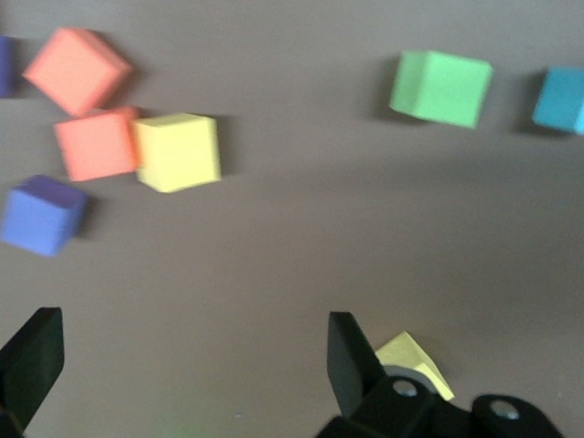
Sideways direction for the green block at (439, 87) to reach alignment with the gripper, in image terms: left.
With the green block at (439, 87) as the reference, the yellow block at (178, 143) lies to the left in the picture.
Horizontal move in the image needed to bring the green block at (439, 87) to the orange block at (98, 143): left.
